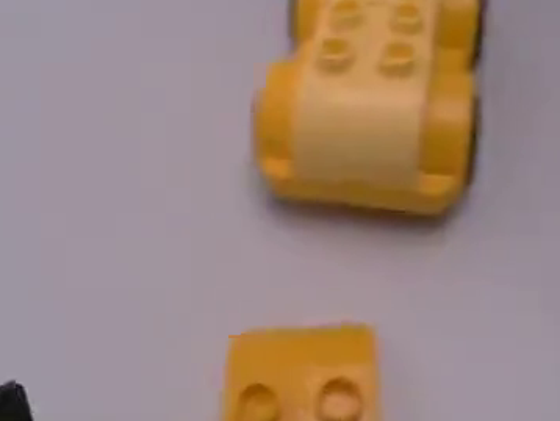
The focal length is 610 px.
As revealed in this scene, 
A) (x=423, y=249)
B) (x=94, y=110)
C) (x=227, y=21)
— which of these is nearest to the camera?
(x=423, y=249)

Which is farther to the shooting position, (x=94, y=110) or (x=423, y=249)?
(x=94, y=110)

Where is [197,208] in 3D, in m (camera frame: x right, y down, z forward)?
(-0.023, -0.001, 0.179)

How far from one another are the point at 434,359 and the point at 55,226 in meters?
0.113

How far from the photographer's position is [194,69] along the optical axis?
0.215 meters

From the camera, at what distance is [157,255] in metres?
0.172

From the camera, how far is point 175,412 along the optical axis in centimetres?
14.6

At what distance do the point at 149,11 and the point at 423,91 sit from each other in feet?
0.438

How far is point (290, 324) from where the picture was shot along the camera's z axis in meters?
0.155

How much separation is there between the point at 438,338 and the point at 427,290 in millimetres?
13

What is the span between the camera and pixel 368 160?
0.149m

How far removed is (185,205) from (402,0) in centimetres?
8.4

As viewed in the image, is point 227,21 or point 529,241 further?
point 227,21

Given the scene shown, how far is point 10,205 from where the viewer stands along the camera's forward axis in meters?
0.188

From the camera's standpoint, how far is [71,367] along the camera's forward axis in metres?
0.156

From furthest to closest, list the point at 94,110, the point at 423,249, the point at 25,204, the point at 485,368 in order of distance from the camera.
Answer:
the point at 94,110 → the point at 25,204 → the point at 423,249 → the point at 485,368

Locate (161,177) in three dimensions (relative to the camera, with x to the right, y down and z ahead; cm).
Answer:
(-3.5, -1.0, 18.8)

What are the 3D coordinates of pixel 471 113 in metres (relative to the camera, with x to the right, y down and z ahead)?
(0.048, -0.024, 0.148)

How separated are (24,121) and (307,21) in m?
0.100

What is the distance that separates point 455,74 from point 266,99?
0.050 m

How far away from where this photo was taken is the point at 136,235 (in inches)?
6.96

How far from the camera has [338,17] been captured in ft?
0.519
